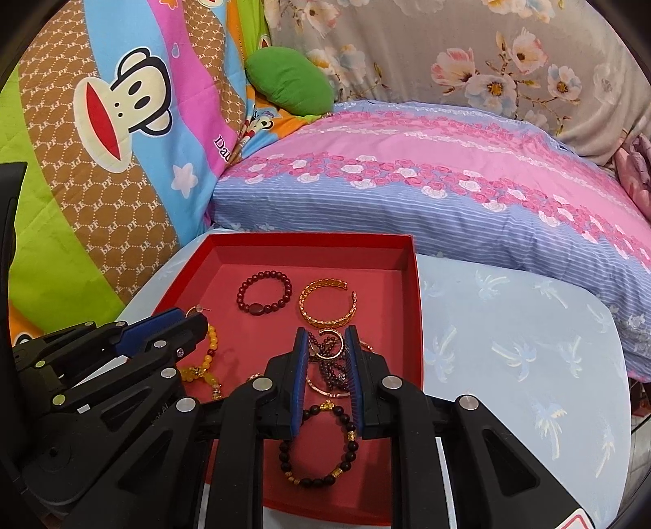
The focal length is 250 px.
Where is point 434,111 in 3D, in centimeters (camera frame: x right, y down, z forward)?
(39.0, -58.7, 71.6)

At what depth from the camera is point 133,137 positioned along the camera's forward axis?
0.835ft

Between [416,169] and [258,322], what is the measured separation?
345mm

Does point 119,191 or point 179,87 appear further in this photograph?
point 179,87

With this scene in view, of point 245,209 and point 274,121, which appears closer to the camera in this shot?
point 245,209

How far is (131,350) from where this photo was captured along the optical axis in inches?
4.22

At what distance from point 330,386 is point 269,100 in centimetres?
81.0

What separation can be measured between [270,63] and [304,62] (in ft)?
0.474

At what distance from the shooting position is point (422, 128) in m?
0.570

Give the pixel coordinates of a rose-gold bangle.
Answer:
[337, 395]

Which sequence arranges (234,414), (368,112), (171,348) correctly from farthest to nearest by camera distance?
1. (368,112)
2. (171,348)
3. (234,414)

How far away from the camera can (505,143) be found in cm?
51.2

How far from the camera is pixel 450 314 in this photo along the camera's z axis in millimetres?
221

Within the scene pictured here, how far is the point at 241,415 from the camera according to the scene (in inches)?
2.44

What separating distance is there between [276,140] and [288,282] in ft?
1.556

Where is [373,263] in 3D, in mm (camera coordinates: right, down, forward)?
(51, -12, 271)

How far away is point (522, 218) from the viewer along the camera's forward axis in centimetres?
26.3

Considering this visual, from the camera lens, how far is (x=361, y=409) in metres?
0.069
